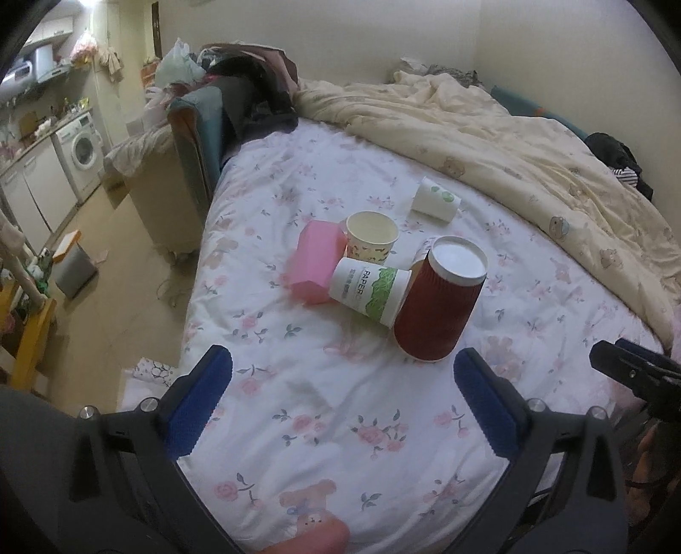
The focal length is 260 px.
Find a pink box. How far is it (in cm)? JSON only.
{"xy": [317, 266], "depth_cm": 30.7}
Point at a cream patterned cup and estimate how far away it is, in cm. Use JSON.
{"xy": [371, 239], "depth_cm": 32.3}
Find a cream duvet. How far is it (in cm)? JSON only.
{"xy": [511, 141], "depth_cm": 68.7}
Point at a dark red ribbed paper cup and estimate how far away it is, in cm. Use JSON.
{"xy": [439, 307], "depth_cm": 23.1}
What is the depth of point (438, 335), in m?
0.251
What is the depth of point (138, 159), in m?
0.542
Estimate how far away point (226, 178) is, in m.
0.503
